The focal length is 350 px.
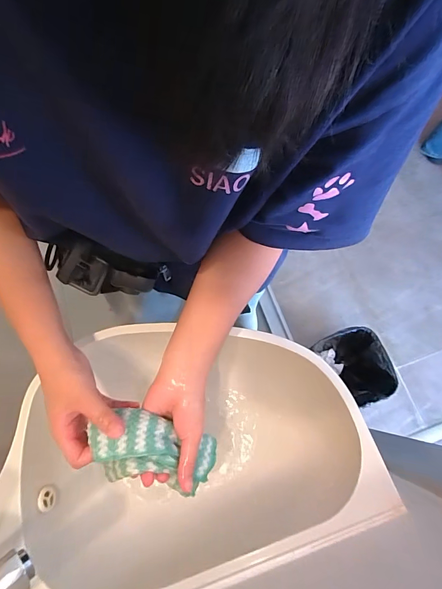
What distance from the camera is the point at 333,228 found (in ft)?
1.02

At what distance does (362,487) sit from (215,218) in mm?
333

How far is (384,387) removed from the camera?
40.84 inches

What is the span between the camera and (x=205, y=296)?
0.37 metres

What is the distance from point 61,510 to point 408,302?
1335 millimetres

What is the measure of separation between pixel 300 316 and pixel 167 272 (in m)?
1.03

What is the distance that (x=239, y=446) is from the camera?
0.53 metres

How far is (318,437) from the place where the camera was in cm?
45.9

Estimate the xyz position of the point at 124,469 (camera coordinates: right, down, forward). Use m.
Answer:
(-0.094, 0.171, 0.353)

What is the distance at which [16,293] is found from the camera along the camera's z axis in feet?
1.15

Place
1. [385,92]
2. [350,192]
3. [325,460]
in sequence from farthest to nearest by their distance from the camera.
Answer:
[325,460] > [350,192] > [385,92]

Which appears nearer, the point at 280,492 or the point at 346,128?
the point at 346,128

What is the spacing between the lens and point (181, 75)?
7.20 inches

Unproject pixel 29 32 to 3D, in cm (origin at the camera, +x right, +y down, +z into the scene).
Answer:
(-9.3, -12.7, 16.2)

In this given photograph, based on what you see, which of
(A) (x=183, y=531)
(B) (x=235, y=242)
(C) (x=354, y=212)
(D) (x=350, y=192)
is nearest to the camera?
(D) (x=350, y=192)

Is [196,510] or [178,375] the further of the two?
[196,510]

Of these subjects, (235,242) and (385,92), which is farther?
(235,242)

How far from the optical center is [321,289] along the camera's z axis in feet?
4.65

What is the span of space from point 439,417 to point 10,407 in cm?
133.5

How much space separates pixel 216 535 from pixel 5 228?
0.45m

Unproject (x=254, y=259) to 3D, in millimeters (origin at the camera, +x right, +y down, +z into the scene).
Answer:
(35, -36, 352)

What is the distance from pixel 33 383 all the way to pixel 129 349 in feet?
0.51

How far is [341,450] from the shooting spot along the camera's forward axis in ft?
1.40
